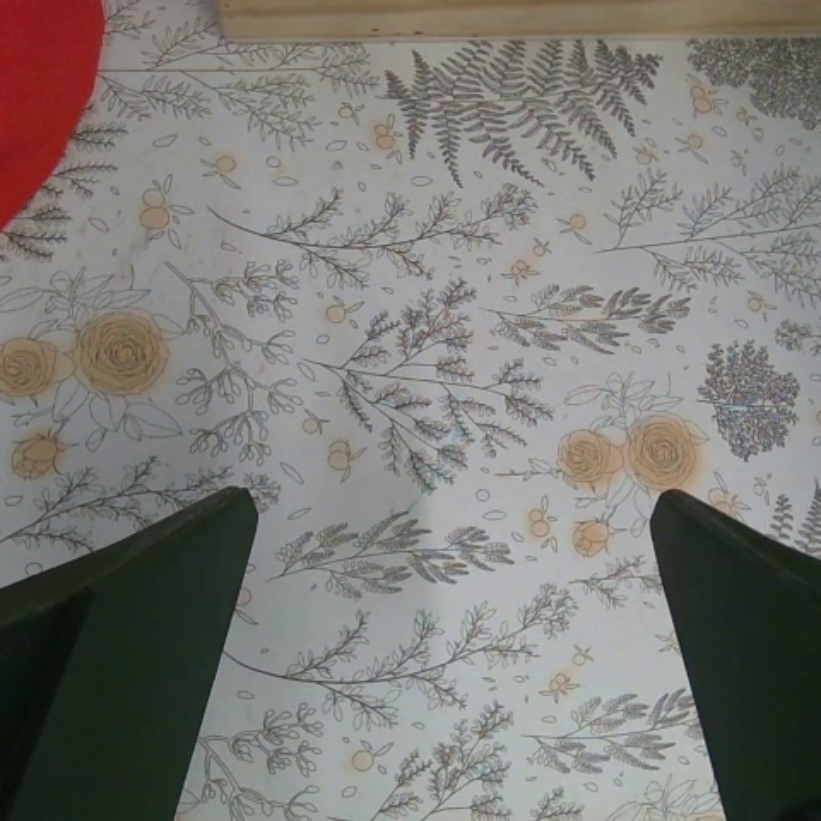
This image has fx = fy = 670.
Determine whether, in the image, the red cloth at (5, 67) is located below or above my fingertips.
Above.
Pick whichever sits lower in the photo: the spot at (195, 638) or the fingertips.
The spot at (195, 638).
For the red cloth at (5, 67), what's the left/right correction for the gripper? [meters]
Left by 0.190 m.
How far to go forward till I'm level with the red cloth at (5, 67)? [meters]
0.210 m.
